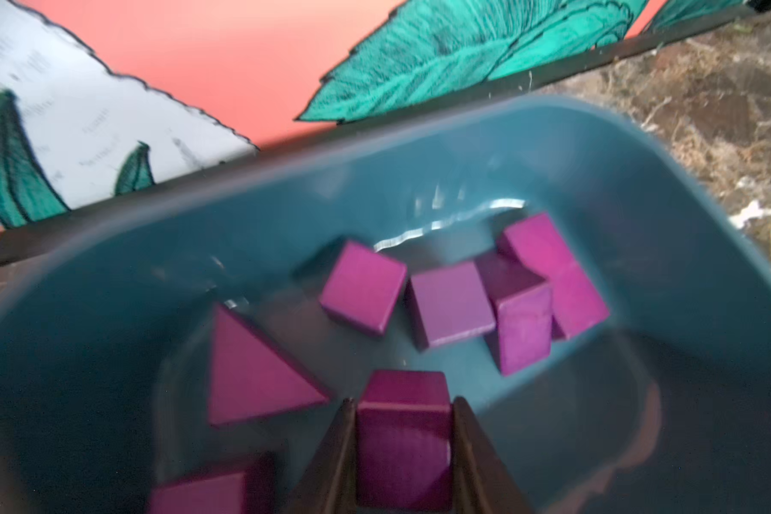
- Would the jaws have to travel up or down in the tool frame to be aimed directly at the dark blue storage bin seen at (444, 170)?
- It's up.
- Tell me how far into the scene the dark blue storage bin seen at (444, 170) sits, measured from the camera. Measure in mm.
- Maybe 136 millimeters.
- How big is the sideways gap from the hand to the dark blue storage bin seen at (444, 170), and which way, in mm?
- That's 19 millimeters right.
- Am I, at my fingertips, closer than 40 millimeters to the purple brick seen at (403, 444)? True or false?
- true
